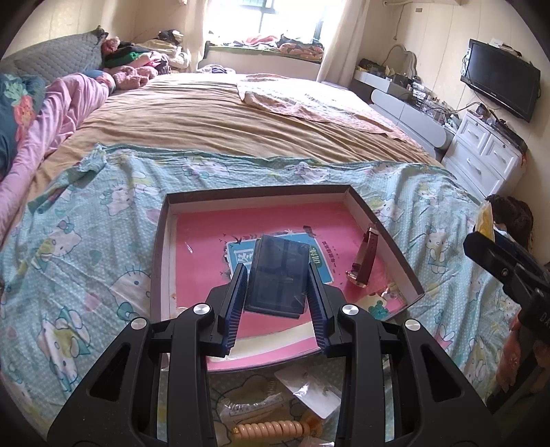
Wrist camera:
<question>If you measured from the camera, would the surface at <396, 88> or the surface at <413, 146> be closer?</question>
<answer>surface at <413, 146></answer>
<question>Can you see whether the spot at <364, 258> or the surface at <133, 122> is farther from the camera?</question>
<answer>surface at <133, 122></answer>
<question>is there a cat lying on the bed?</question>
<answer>no, there's no cat on the bed.</answer>
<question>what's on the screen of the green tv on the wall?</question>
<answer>the tv is actually black, and its screen looks dark and blank.</answer>
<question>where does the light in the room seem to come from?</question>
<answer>bright daylight is coming in through the window at the back.</answer>
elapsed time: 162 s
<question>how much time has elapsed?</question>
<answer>162 seconds</answer>
